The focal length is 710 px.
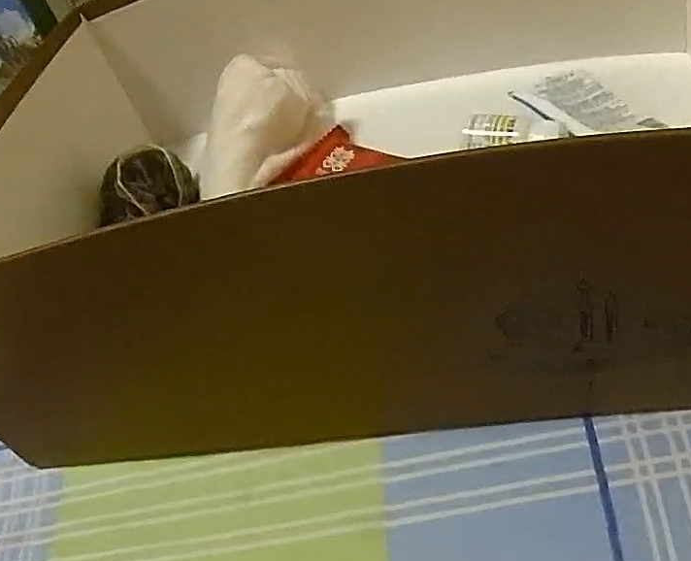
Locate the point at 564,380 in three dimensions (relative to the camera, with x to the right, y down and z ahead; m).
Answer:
(0.071, 0.031, 0.228)

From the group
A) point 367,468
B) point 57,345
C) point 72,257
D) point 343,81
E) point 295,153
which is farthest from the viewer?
point 343,81

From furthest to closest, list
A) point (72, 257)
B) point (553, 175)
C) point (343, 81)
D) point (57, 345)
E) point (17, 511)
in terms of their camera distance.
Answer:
1. point (343, 81)
2. point (17, 511)
3. point (57, 345)
4. point (72, 257)
5. point (553, 175)

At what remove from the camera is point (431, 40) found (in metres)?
0.403

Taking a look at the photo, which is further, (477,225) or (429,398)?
(429,398)

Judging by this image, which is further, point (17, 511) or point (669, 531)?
point (17, 511)

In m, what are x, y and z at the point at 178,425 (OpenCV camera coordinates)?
(-0.064, 0.053, 0.269)

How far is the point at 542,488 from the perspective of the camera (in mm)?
229

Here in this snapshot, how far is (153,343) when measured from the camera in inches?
9.09

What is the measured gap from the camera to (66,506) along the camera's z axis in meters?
0.289

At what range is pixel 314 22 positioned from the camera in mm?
400

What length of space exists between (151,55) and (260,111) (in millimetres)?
113

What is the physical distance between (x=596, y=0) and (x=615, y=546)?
11.68 inches

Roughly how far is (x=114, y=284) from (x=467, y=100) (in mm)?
256

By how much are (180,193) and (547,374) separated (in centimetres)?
21.8

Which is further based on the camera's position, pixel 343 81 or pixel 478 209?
pixel 343 81

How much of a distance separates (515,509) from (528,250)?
9.2cm

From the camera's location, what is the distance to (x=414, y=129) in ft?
1.291

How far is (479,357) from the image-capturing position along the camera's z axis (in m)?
0.224

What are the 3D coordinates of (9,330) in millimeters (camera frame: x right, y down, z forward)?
(-114, 12, 230)

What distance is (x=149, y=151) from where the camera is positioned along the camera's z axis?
370mm

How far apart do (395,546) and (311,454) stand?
0.053 meters

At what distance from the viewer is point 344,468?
0.850 feet
